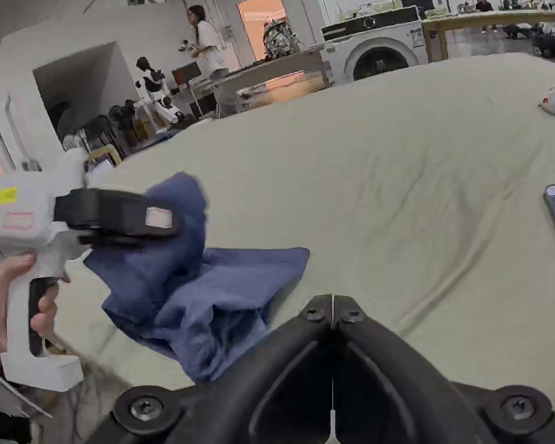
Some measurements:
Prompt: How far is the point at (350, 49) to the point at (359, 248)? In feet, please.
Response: 4.8 ft

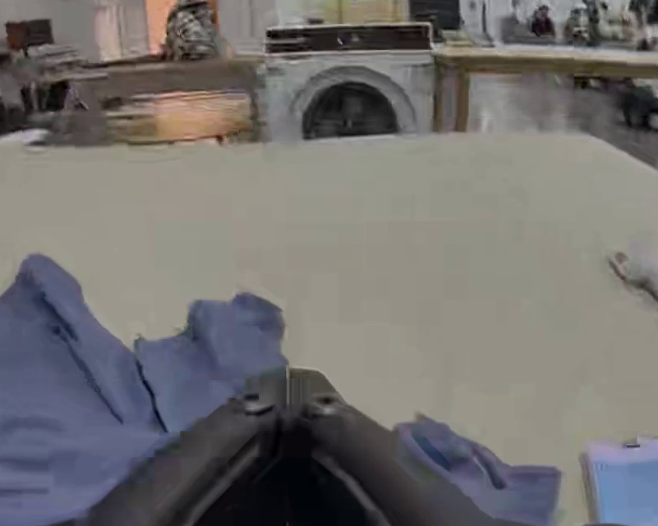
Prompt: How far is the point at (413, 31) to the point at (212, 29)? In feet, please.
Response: 2.7 ft

